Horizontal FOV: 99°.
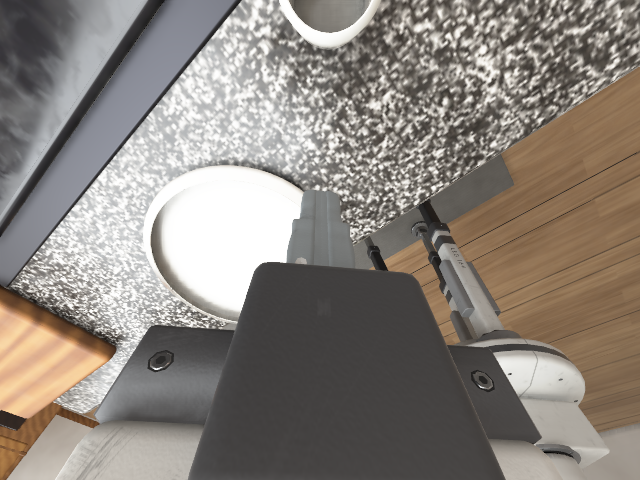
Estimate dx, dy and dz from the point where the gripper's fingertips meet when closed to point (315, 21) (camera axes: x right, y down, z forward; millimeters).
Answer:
(-4, -174, 78)

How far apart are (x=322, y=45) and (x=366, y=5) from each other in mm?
69

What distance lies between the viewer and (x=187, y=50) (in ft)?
0.839

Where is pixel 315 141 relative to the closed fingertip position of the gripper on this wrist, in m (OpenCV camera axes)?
(-0.005, -0.087, 0.136)

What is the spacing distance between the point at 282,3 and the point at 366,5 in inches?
3.87

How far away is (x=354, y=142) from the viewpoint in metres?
0.304

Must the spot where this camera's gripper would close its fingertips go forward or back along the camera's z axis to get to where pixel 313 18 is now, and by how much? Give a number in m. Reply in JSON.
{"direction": "forward", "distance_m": 0.077}

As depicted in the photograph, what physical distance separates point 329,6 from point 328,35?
3.82 inches

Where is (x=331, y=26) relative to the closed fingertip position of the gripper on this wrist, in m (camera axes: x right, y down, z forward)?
(0.010, -0.170, 0.080)

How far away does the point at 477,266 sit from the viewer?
62.08 inches

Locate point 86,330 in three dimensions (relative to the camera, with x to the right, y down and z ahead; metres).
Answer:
(-0.415, 0.161, 0.485)

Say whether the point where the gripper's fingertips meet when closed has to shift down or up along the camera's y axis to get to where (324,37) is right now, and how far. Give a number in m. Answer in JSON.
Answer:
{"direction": "up", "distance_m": 0.109}

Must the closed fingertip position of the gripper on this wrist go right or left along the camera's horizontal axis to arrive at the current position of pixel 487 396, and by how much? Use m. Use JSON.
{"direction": "right", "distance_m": 0.034}

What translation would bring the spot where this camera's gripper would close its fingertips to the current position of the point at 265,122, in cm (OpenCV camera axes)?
(-5.9, -10.4, 12.6)

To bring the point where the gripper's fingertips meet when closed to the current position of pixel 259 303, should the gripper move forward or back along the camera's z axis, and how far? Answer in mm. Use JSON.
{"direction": "back", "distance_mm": 125}

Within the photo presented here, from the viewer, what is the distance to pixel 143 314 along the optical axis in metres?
0.461

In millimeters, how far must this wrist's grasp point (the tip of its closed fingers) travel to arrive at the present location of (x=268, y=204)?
189

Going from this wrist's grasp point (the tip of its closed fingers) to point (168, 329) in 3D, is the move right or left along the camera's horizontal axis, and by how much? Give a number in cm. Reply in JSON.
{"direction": "left", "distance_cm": 3.4}

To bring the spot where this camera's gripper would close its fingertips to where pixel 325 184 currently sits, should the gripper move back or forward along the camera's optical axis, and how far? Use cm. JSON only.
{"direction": "forward", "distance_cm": 16.4}

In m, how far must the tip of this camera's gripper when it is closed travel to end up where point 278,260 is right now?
0.237
